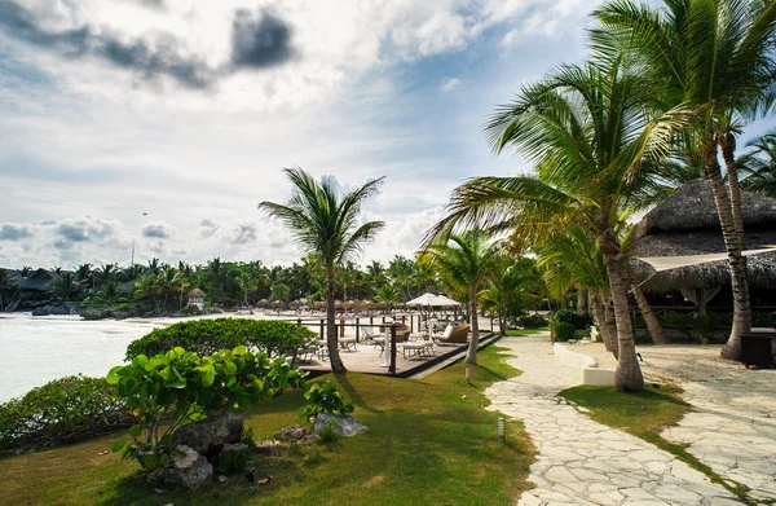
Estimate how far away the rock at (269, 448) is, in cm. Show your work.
Edge pixels: (254, 445), (287, 447)
Actual size ≈ 37.3 cm
Size in pixels = sqrt((287 - 254)^2 + (447 - 445)^2) = 33 px
Focal length ≈ 430 px
Distance = focal length * actual size / size in pixels = 430 * 37.3 / 33 = 486.0 cm
